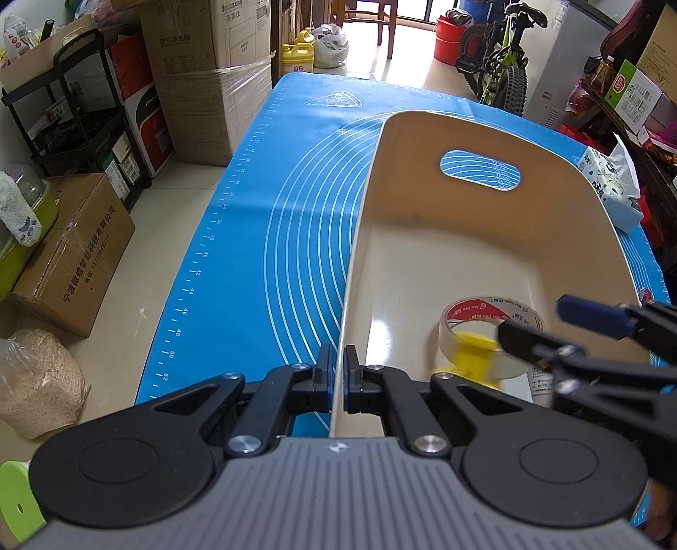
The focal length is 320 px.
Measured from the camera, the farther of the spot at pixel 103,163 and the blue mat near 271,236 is the spot at pixel 103,163.
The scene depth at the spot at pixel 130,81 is 639 millimeters.
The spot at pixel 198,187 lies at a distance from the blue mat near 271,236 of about 795 millimeters.
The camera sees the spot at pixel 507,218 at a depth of 285 millimeters.
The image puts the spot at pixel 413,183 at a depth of 276 millimeters.
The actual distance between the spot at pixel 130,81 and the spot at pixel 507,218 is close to 997 millimeters.
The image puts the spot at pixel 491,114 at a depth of 468 millimeters.
